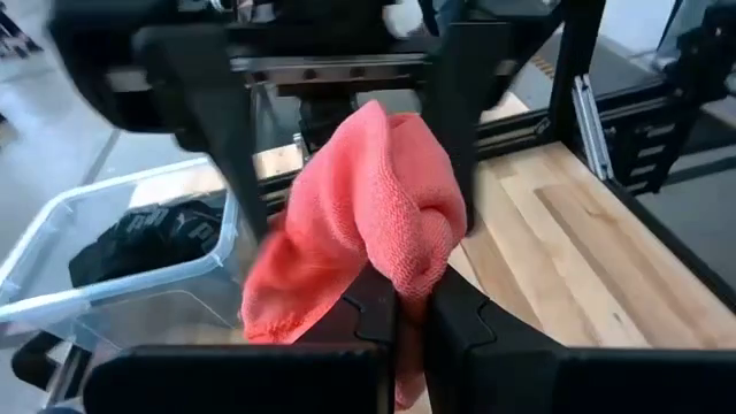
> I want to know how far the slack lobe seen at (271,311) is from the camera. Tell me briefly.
Around 119 mm.
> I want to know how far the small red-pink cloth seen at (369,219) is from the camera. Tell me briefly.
Around 93 mm.
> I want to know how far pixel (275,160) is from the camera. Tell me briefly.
Around 703 mm.
